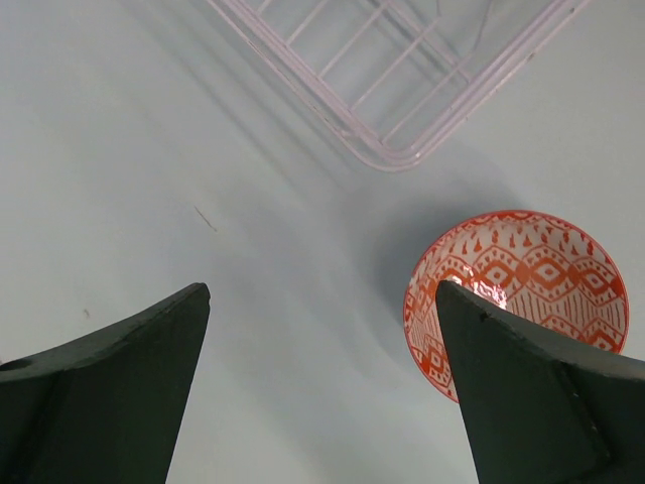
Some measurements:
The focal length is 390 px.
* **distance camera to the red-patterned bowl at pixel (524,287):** 244 mm
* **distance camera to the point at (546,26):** 248 mm
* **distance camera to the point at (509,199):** 261 mm
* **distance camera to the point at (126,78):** 304 mm
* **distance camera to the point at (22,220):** 336 mm
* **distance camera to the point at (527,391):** 82 mm
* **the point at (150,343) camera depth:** 98 mm
